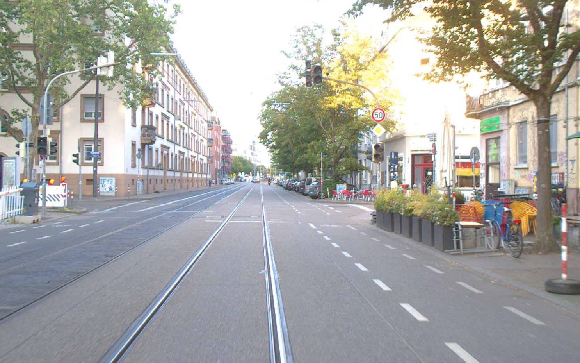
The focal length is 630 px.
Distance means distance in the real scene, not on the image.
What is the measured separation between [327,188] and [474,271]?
129 ft

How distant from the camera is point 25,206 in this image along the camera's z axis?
75.8 ft

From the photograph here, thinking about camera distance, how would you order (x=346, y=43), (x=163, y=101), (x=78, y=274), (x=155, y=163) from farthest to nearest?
(x=163, y=101) > (x=155, y=163) > (x=346, y=43) > (x=78, y=274)

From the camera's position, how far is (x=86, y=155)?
158 feet

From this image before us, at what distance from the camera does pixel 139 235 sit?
15263 mm

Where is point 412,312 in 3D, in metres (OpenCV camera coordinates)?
(1.36, 1.39, 7.07)

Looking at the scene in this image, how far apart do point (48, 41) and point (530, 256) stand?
3877 cm

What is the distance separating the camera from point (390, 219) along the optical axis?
20464 millimetres

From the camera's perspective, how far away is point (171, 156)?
7244cm

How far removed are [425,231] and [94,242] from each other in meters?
8.38

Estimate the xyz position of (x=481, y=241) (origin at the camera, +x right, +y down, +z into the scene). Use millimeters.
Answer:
(4299, 1283, 14310)

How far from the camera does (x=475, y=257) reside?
1214 centimetres

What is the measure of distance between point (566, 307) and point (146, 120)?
164 feet

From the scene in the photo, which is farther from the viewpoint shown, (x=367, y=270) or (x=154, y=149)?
(x=154, y=149)

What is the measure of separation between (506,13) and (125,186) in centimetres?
3885

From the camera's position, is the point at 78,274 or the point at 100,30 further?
the point at 100,30

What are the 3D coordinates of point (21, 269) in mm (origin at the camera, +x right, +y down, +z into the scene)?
(-4182, 1298, 9749)

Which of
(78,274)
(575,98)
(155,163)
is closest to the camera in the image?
(78,274)

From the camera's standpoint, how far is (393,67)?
5177 cm

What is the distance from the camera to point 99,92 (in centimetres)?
4441

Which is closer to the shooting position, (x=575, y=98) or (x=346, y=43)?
(x=575, y=98)

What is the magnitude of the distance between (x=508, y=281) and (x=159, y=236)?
843 centimetres

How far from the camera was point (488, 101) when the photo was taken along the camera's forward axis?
1127 inches
